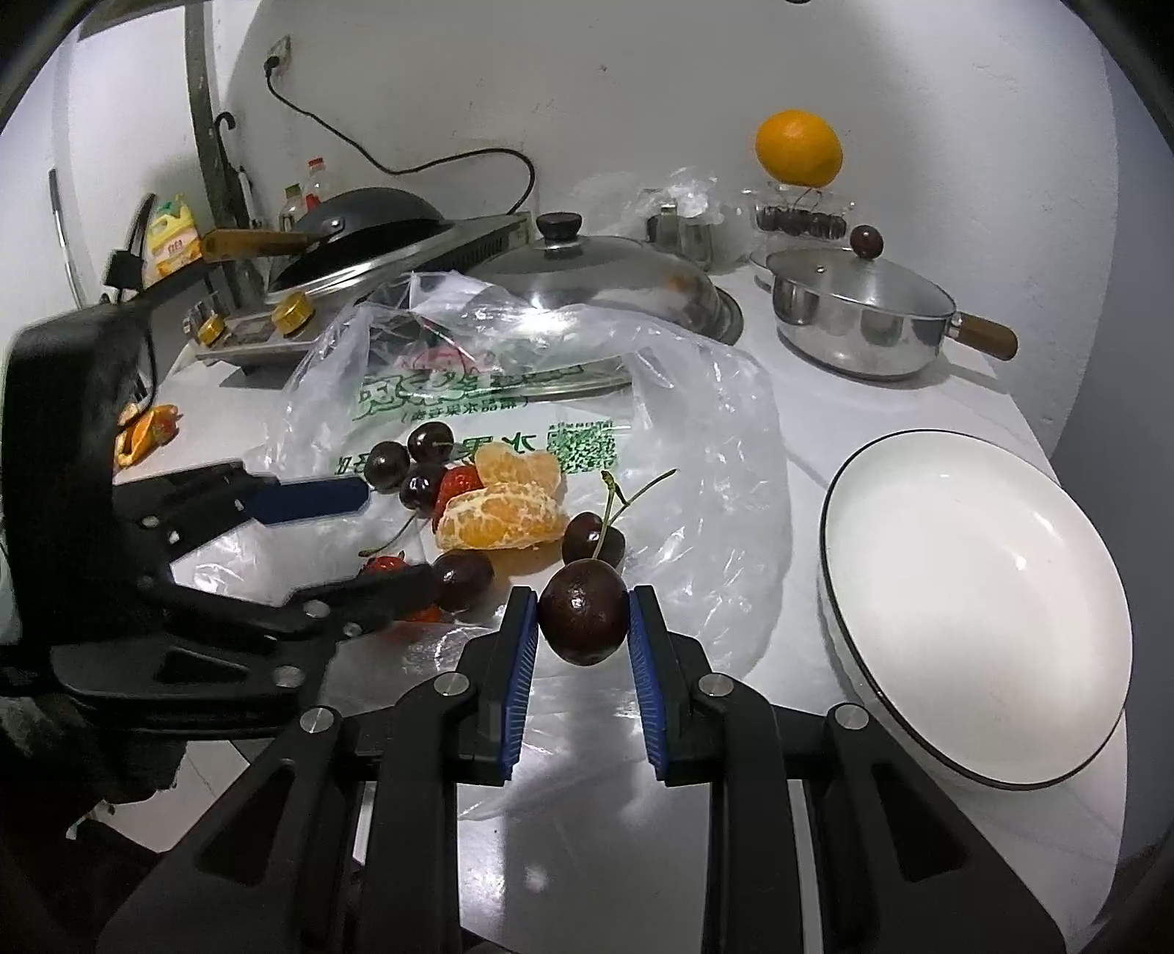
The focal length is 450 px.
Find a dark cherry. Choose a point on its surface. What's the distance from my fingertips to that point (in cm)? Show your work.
Where the fingertips would meet: at (584, 603), depth ≈ 12.9 cm
Dark cherry: at (585, 597), depth ≈ 11.3 cm
Ahead = object depth - fingertip depth = 11.3 - 12.9 = -1.6 cm
Right of the fingertips ≈ 0.0 cm
Down from the fingertips ≈ -0.6 cm
Straight-line distance = sqrt(ahead^2 + right^2 + down^2) = sqrt((-1.6)^2 + 0.0^2 + (-0.6)^2) = 1.7 cm
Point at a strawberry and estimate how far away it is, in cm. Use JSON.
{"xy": [462, 478], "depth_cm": 20.6}
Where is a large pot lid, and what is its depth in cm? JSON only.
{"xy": [569, 266], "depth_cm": 34.9}
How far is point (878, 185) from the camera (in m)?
0.400
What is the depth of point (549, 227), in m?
0.360
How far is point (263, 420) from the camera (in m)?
0.363
